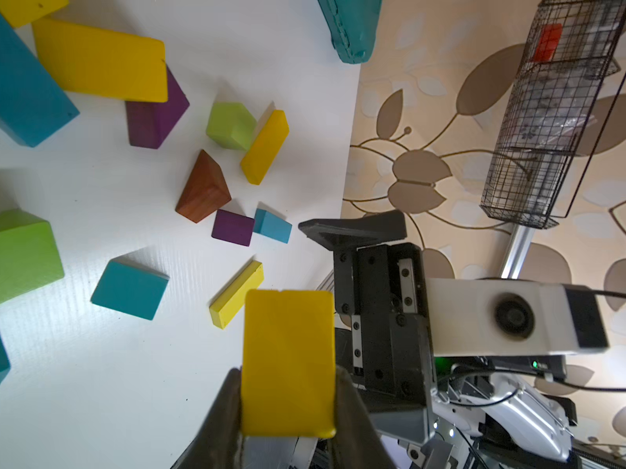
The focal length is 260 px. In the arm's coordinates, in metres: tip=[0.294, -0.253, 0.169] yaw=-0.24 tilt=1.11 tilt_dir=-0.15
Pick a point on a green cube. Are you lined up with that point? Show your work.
Green cube: at (0, 248)
Going straight down, the gripper lands at: (58, 277)
Gap right in the picture ~ -0.025 m
Gap up in the picture ~ 0.035 m
Picture right, in the arm's axes = (cos(yaw), sin(yaw)) = (cos(-0.24), sin(-0.24)) = (0.971, -0.238)
Picture up, in the arm's axes = (-sin(yaw), cos(yaw)) = (0.238, 0.971)
Move = gap right * picture right + gap up * picture up = -0.025 * (0.971, -0.238) + 0.035 * (0.238, 0.971) = (-0.016, 0.040) m
New position = tip + move = (0.294, -0.253) + (-0.016, 0.040) = (0.278, -0.213) m
Distance to move = sqrt((-0.016)**2 + 0.040**2) = 0.043 m
Lined up (within 0.02 m)? 0.043 >= 0.02, so no
